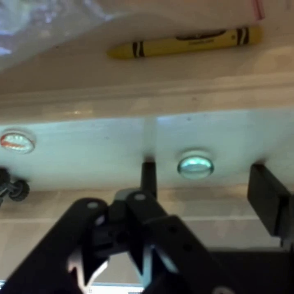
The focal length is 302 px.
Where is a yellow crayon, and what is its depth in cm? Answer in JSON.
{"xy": [186, 43], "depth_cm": 17.4}
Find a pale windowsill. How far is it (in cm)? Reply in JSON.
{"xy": [95, 154], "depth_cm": 15.7}
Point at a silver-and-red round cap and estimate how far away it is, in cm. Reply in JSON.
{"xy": [17, 142], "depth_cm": 14.6}
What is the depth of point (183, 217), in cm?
18.7
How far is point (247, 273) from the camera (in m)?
0.09
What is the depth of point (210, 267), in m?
0.08
